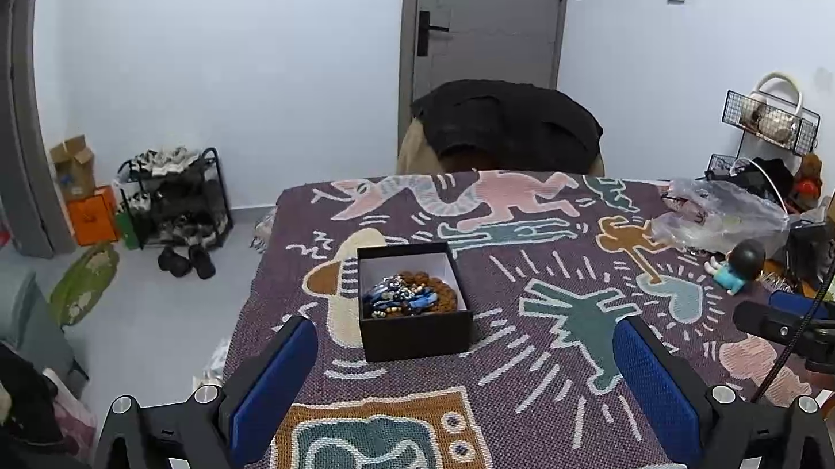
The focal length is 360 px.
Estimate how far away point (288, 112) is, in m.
1.61
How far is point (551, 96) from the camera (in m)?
0.89
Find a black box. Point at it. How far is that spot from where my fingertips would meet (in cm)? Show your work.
Where the fingertips would meet: pixel (462, 307), depth: about 13.1 cm
Black box: pixel (401, 337), depth: about 30.7 cm
Forward = object depth - fingertip depth = 30.7 - 13.1 = 17.6 cm
Right of the fingertips: about -5.7 cm
Down from the fingertips: about 7.8 cm
Distance = sqrt(forward^2 + right^2 + down^2) = sqrt(17.6^2 + (-5.7)^2 + 7.8^2) = 20.1 cm
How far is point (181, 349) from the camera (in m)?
1.00
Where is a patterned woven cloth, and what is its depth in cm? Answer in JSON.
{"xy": [518, 446], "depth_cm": 24.8}
